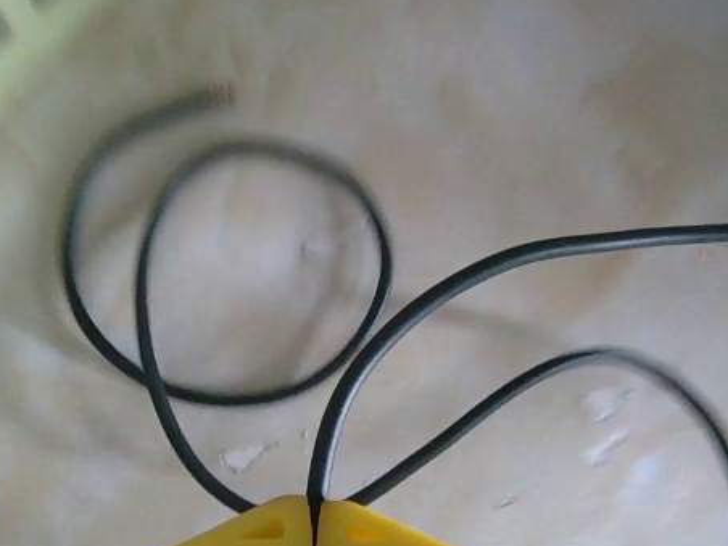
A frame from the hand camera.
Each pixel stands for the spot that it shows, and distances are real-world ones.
| straight-line distance the spot at (575,464) to the spot at (482,115) | 0.085m |
| depth of the spot at (459,47) | 0.164m |
| the spot at (50,390) depth from viewpoint | 0.138m |
| distance camera to the spot at (648,200) | 0.158m |
| the spot at (575,464) depth from viewpoint | 0.143m |
